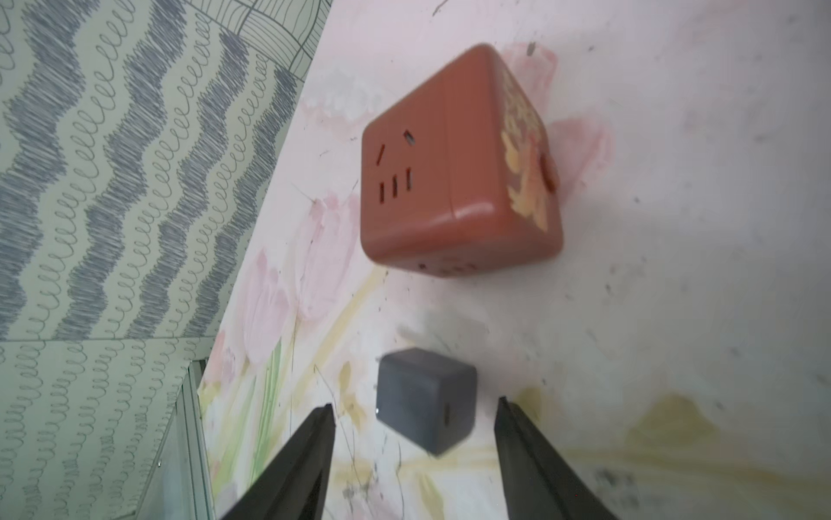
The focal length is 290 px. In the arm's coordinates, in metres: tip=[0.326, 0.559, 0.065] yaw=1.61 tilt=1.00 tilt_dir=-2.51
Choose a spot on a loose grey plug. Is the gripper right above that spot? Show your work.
Loose grey plug: pixel (426, 401)
Spot straight below the gripper: (445, 413)
Error right in the picture ≈ -0.006 m
Error up in the picture ≈ 0.004 m
Picture right, in the arm's axes = (cos(yaw), sin(yaw)) = (cos(1.61), sin(1.61)) = (-0.039, 0.999)
Picture up, in the arm's axes = (-sin(yaw), cos(yaw)) = (-0.999, -0.039)
Move = error right · picture right + error up · picture up = -0.006 · (-0.039, 0.999) + 0.004 · (-0.999, -0.039) = (-0.004, -0.006) m
Target = tip + move = (0.326, 0.559) + (-0.004, -0.006) = (0.322, 0.553) m
Distance to move = √((-0.004)² + (-0.006)²) = 0.007 m
Lined up (within 0.02 m)? 0.007 < 0.02, so yes
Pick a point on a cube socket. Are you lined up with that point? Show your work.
Cube socket: pixel (458, 161)
Spot straight below the gripper: (445, 413)
Error right in the picture ≈ 0.033 m
Error up in the picture ≈ 0.068 m
Picture right, in the arm's axes = (cos(yaw), sin(yaw)) = (cos(1.61), sin(1.61)) = (-0.039, 0.999)
Picture up, in the arm's axes = (-sin(yaw), cos(yaw)) = (-0.999, -0.039)
Move = error right · picture right + error up · picture up = 0.033 · (-0.039, 0.999) + 0.068 · (-0.999, -0.039) = (-0.069, 0.030) m
Target = tip + move = (0.326, 0.559) + (-0.069, 0.030) = (0.257, 0.589) m
Distance to move = √((-0.069)² + 0.030²) = 0.075 m
Lined up (within 0.02 m)? 0.075 ≥ 0.02, so no
